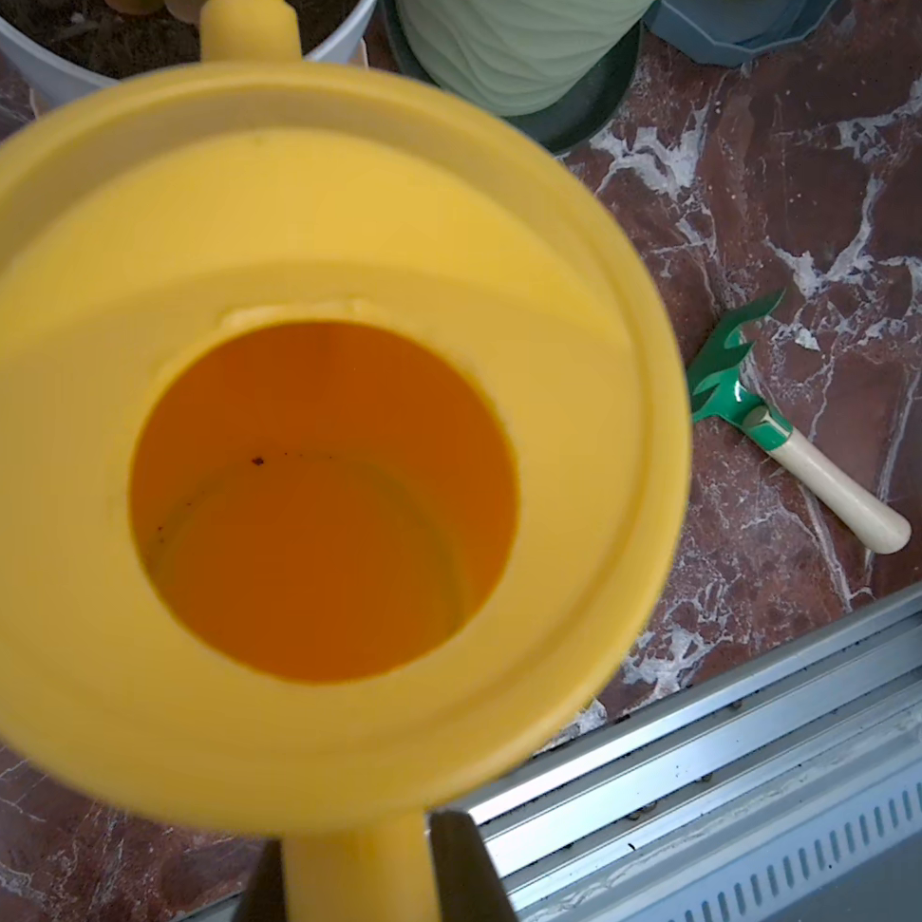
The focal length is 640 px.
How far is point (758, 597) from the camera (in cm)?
35.3
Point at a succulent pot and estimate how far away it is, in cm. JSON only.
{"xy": [513, 22], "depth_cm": 23.8}
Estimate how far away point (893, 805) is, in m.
0.377
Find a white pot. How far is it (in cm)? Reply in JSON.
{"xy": [57, 77], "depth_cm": 16.0}
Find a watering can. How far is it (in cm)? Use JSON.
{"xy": [335, 307], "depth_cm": 6.6}
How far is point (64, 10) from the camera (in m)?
0.177
